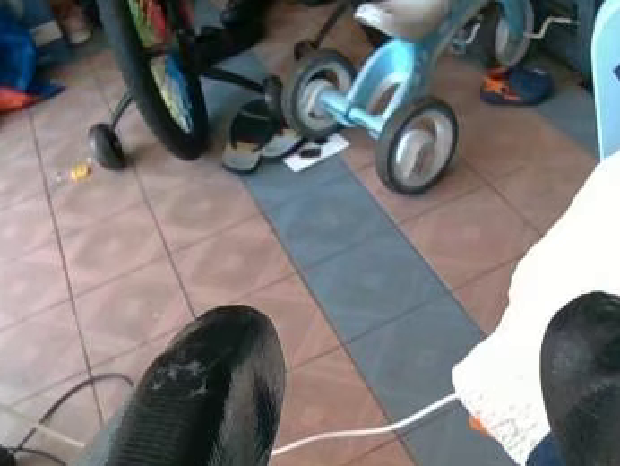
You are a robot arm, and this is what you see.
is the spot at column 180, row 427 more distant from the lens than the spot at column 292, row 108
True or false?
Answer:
False
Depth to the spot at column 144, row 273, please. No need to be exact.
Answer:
Around 4ft.
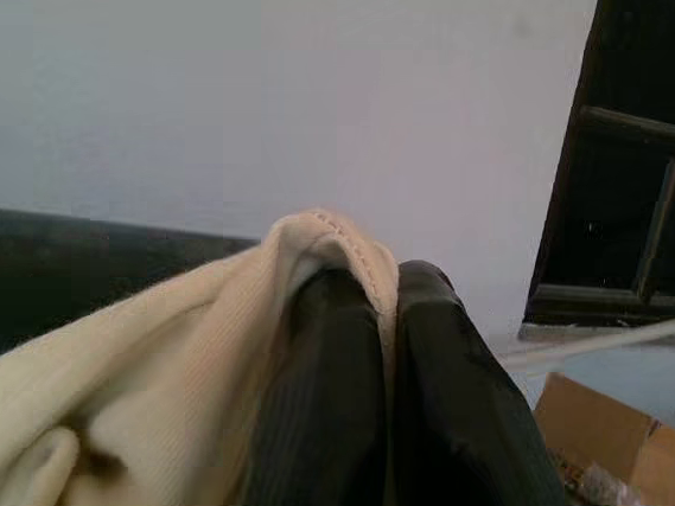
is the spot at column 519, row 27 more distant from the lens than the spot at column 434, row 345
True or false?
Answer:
True
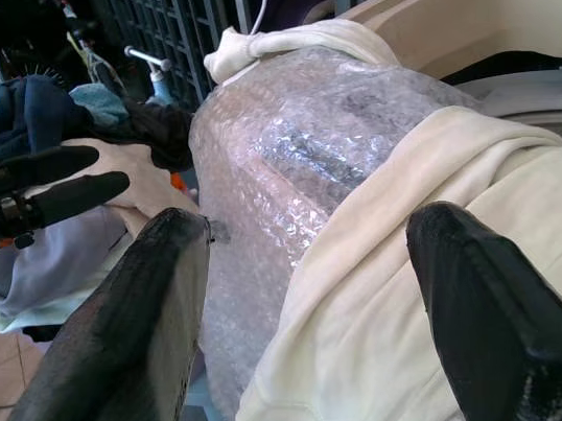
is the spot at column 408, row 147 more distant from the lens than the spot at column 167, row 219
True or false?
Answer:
True
